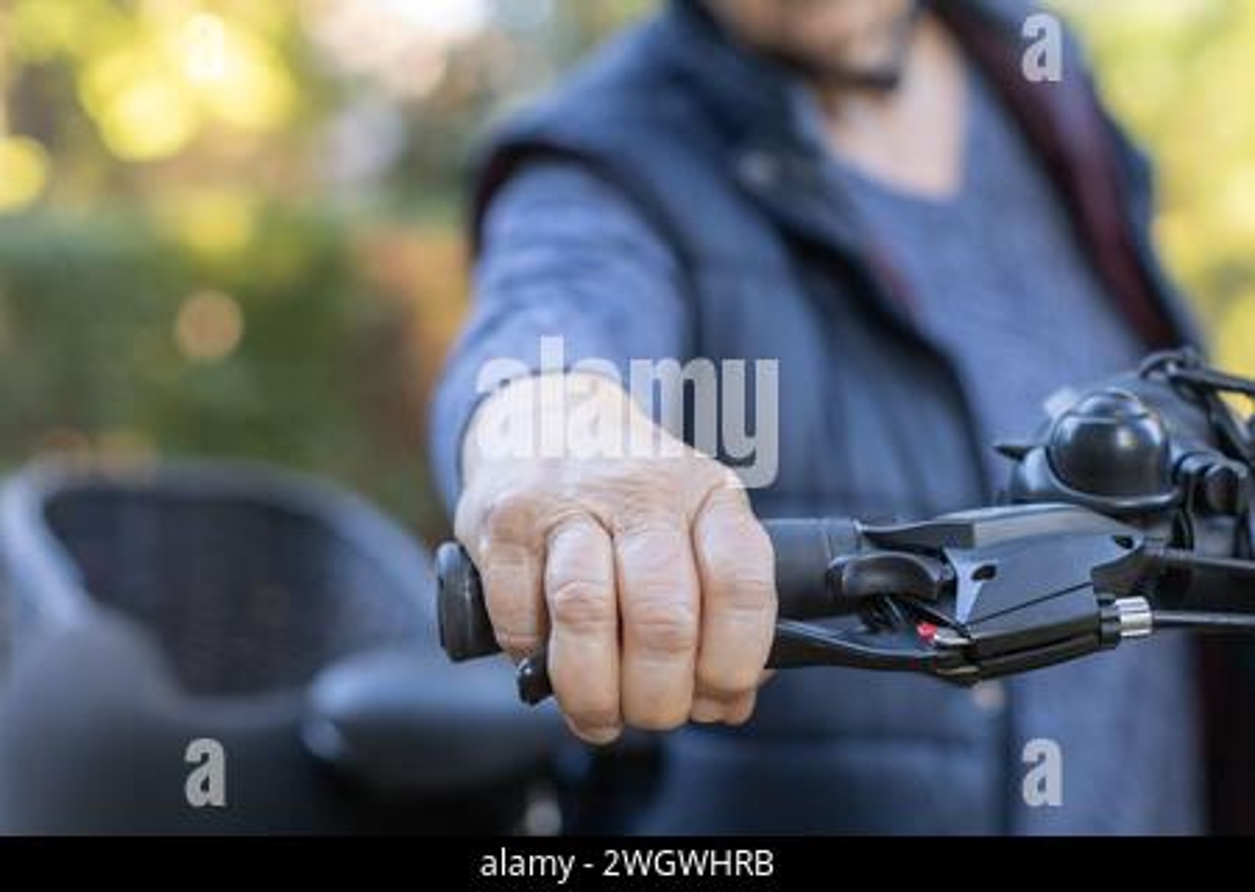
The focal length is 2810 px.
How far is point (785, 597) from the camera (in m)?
0.821
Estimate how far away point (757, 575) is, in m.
0.811
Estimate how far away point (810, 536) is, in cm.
82.9
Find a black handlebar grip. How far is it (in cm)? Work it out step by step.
Position in the image: (793, 592)
Endpoints: (442, 625), (854, 553)
Span in pixels = √((854 − 442)² + (625 − 553)²) = 418 px
Actual span ≈ 12.3 cm
Distance = focal length × actual span ÷ span in pixels = 2810 × 12.3 ÷ 418 = 82.7 cm
